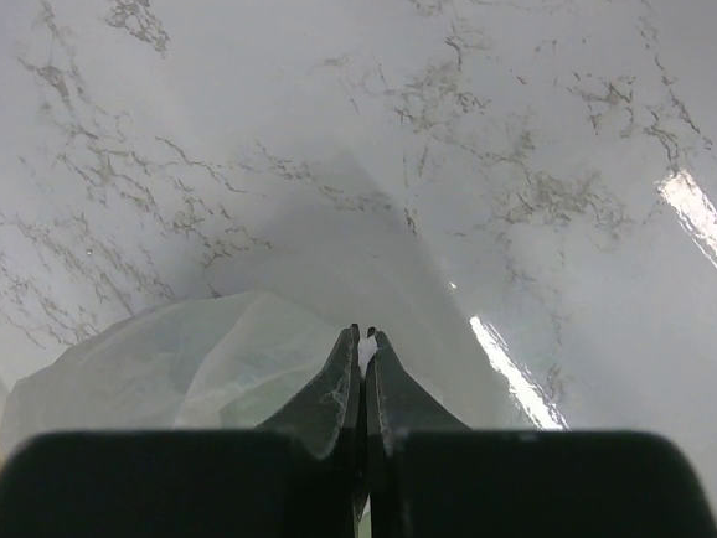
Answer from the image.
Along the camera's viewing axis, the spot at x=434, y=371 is 0.250 meters out.
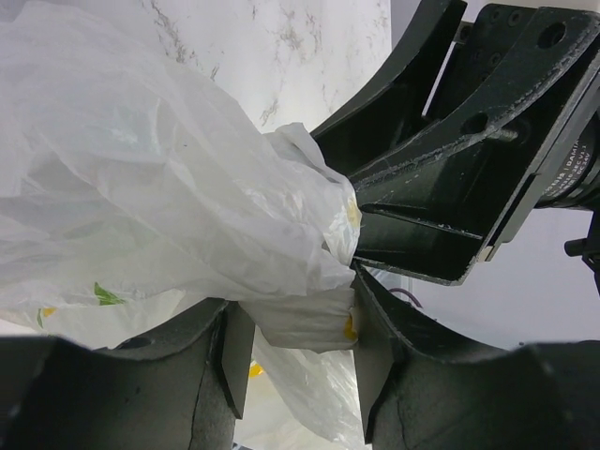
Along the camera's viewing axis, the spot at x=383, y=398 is 0.084 meters out.
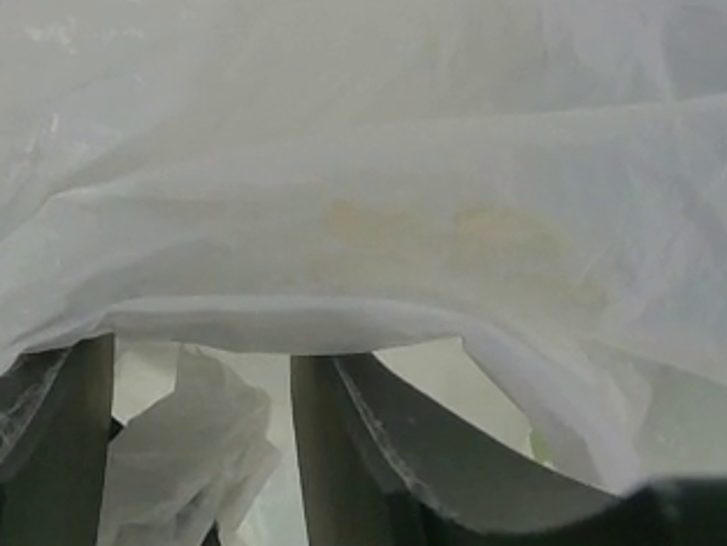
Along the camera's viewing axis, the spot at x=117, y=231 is 0.125 meters out.
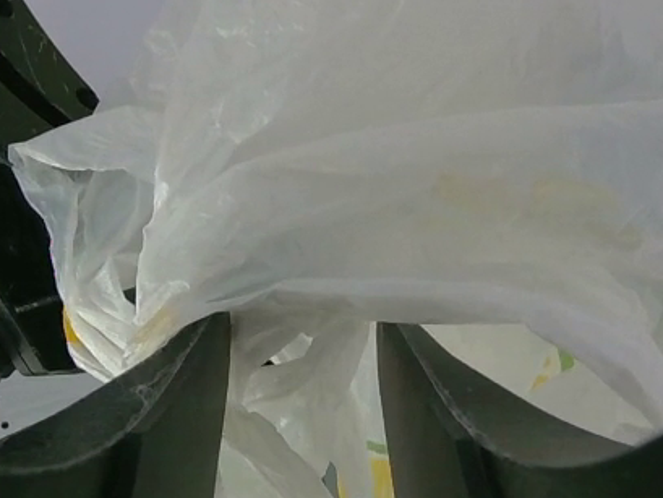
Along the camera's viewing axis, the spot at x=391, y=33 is 0.143 meters out.
